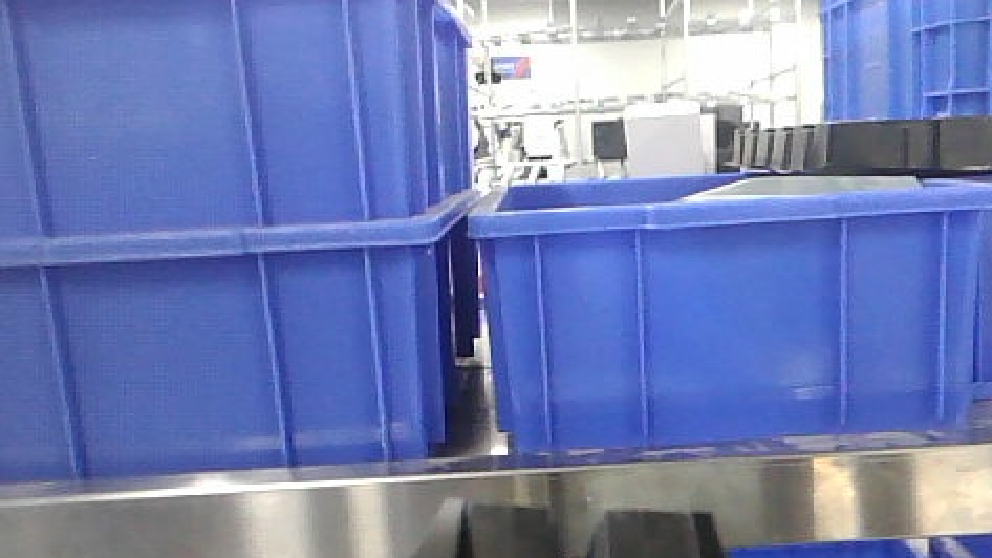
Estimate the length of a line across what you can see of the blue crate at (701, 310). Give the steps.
Physical size ≈ 32.1 cm
Endpoints: (489, 319), (973, 299)
Apparent size = √((973 − 489)² + (319 − 299)²) = 484 px
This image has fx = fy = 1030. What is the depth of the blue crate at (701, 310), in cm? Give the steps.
Depth = focal length × physical size / apparent size = 1030 × 32.1 / 484 = 68.3 cm
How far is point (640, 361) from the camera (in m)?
0.690
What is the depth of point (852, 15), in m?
0.984
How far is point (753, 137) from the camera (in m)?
1.065
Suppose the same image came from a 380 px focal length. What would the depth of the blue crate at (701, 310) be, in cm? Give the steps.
Depth = focal length × physical size / apparent size = 380 × 32.1 / 484 = 25.2 cm
